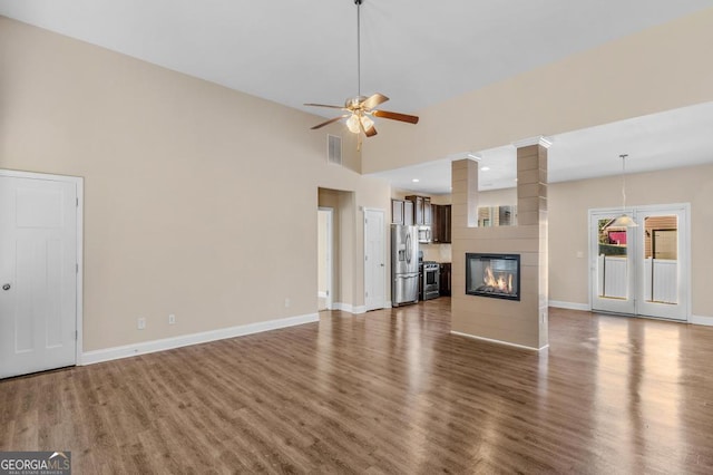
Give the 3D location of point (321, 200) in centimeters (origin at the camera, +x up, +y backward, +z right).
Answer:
(80, -730, -75)

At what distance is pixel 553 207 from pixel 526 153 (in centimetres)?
410

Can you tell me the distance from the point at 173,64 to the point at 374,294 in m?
5.46

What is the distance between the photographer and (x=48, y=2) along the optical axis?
137 inches

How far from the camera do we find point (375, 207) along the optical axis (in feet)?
24.8

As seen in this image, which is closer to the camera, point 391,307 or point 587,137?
point 587,137

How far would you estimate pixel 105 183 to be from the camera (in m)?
4.27

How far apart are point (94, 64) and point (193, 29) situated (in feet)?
4.77

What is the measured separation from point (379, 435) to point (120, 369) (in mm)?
3212

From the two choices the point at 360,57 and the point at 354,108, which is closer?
the point at 354,108

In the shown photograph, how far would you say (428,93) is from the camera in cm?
533

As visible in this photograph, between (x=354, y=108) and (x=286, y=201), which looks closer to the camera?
(x=354, y=108)

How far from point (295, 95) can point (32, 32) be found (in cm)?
314

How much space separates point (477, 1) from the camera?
10.9ft

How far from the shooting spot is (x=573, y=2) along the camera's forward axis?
10.8ft

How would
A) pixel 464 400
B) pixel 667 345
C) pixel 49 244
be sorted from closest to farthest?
pixel 464 400
pixel 49 244
pixel 667 345

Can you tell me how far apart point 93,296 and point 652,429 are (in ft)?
19.0

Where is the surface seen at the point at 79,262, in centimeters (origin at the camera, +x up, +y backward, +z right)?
(-30, -408, -331)

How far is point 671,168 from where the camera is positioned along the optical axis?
21.6ft

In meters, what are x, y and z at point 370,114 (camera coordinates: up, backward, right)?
(1.25, -3.46, 0.14)

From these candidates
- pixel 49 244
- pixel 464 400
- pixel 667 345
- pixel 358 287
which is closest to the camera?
pixel 464 400

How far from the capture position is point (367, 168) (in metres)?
7.16

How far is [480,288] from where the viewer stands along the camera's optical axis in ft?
17.4
